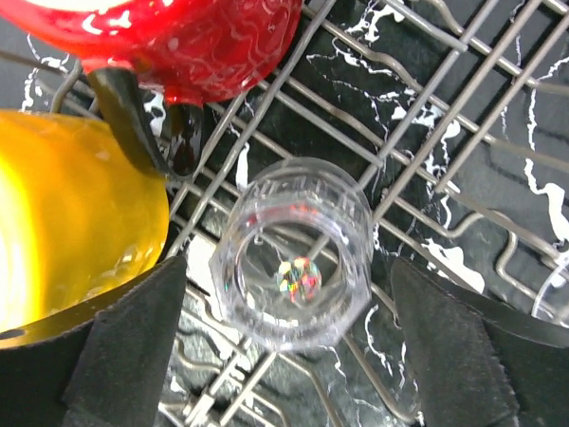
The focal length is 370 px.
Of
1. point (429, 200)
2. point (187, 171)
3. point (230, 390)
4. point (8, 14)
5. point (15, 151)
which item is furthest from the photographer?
point (230, 390)

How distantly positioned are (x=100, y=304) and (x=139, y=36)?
0.068 metres

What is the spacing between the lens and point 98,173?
132 millimetres

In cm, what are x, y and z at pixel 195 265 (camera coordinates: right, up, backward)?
(-4.6, -2.7, -19.2)

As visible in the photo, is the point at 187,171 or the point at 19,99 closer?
the point at 187,171

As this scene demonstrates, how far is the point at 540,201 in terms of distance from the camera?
0.171 metres

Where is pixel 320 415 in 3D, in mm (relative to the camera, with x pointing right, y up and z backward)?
(20, -112, -204)

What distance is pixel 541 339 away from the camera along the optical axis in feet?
0.224

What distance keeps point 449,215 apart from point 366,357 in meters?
0.085

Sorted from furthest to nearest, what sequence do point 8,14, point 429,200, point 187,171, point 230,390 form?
1. point 230,390
2. point 429,200
3. point 187,171
4. point 8,14

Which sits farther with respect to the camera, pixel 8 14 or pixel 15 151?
pixel 15 151

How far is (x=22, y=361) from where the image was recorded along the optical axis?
61 millimetres

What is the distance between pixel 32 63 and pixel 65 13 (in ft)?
0.433

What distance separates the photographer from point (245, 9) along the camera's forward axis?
0.335 ft

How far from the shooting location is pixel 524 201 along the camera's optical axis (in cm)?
17.1

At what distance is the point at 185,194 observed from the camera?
182 mm

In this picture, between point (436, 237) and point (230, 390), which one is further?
point (230, 390)

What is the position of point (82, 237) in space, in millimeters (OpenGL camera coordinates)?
(-63, -8, -117)

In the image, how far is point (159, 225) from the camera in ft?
0.551

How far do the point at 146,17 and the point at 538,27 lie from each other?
0.534ft

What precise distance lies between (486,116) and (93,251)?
0.557 feet

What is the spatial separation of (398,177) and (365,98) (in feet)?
0.130

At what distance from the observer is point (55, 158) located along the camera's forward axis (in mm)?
118
